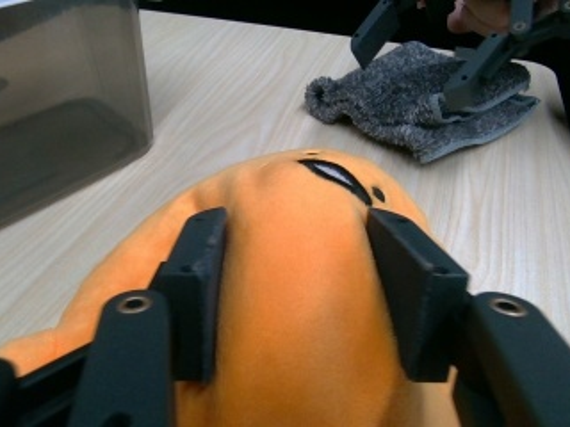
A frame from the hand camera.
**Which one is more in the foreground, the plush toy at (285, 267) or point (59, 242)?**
The plush toy at (285, 267).

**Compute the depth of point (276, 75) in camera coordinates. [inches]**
15.0 inches.

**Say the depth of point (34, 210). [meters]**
0.239 meters.

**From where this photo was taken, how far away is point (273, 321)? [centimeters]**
7.9 centimeters.

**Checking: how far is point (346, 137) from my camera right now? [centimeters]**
30.8 centimeters.

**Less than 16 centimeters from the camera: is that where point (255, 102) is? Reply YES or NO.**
NO.

